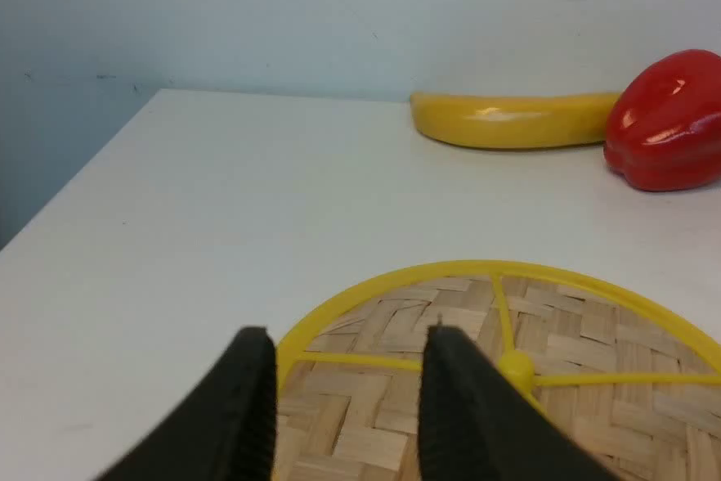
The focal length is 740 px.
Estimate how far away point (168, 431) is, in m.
0.08
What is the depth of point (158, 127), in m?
0.54
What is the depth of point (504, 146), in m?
0.50
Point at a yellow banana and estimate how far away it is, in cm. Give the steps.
Location: (475, 122)
Endpoints: (514, 97), (514, 148)
Apparent size = 148 - 97 = 51 px
True size ≈ 3.4 cm
Depth = focal length · true size / apparent size = 740 · 3.4 / 51 = 49.3 cm
